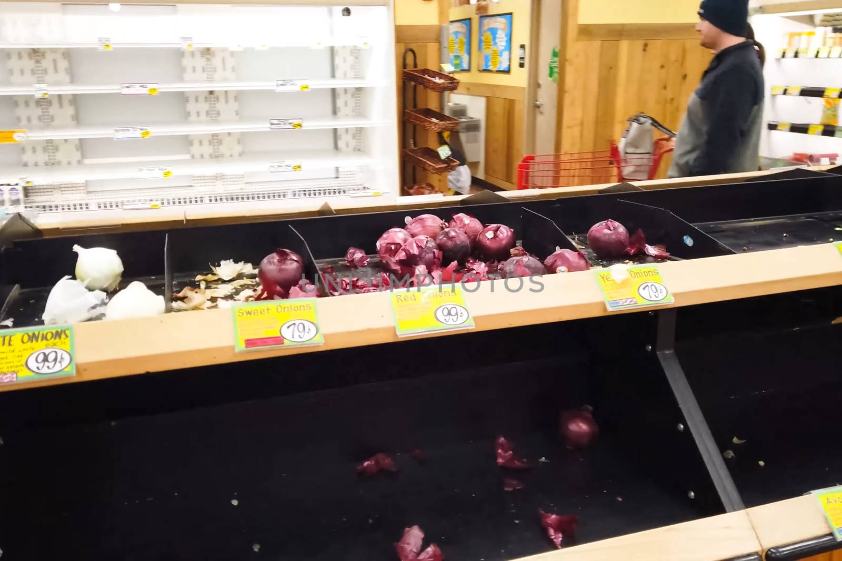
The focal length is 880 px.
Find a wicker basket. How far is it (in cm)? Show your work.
Location: (431, 80)
Edge pixels: (403, 73), (458, 85)
Span in pixels = √((458 - 403)² + (85 - 73)²) = 56 px
Physical span ≈ 29.1 cm
Depth = focal length × physical span / span in pixels = 880 × 29.1 / 56 = 457.3 cm
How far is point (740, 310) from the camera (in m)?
2.364
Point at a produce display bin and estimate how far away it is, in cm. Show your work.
Location: (431, 119)
Edge pixels: (403, 113), (458, 125)
Span in pixels = √((458 - 403)² + (125 - 113)²) = 56 px
Physical span ≈ 29.2 cm
Depth = focal length × physical span / span in pixels = 880 × 29.2 / 56 = 458.9 cm
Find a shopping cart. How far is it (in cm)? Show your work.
Location: (589, 166)
Edge pixels: (518, 176), (671, 150)
Span in pixels = √((671 - 518)² + (176 - 150)²) = 155 px
Physical span ≈ 79.1 cm
Depth = focal length × physical span / span in pixels = 880 × 79.1 / 155 = 449.1 cm
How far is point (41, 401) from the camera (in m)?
2.094
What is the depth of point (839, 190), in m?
2.585
